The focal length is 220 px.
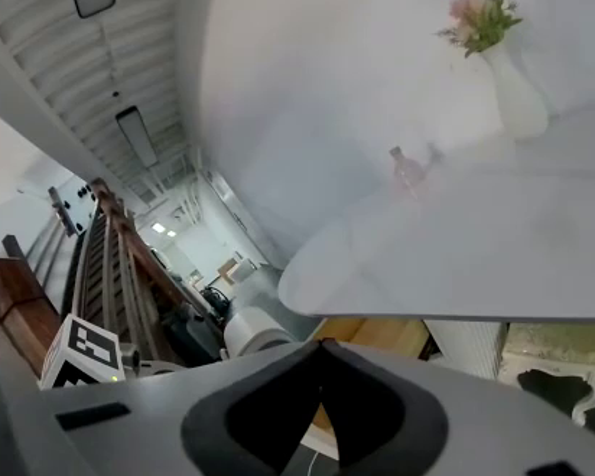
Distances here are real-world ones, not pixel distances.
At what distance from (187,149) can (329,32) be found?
3.087 meters

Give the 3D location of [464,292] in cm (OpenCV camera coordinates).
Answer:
(15.9, 5.3, 17.2)

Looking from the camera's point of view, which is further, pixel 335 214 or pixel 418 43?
pixel 335 214

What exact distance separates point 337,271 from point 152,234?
5.040 meters

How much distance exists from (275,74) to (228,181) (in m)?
1.732

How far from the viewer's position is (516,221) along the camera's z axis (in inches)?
7.15

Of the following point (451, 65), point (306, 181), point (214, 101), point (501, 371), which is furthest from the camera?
point (214, 101)

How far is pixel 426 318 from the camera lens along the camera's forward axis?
0.612ft

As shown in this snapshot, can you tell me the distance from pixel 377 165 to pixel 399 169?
30.4cm

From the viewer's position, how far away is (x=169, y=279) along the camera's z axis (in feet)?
7.622

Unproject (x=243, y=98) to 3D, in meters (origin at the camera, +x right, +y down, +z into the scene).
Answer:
(-0.349, -0.853, 1.204)

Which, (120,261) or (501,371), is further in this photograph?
(120,261)

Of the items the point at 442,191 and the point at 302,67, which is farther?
the point at 302,67

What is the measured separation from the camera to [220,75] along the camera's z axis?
1.223 metres

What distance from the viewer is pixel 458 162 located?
1.423 feet

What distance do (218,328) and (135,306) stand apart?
4.581 feet

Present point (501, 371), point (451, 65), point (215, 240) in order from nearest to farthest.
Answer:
point (501, 371) → point (451, 65) → point (215, 240)

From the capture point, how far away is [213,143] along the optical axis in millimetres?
2108

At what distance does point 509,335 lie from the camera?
331 mm

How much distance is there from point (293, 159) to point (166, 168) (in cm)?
305.2

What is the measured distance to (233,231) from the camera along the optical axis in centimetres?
408.2

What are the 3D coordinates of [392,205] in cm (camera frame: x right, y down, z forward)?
(22.9, -7.9, 49.6)

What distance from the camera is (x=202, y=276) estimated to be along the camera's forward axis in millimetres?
4836
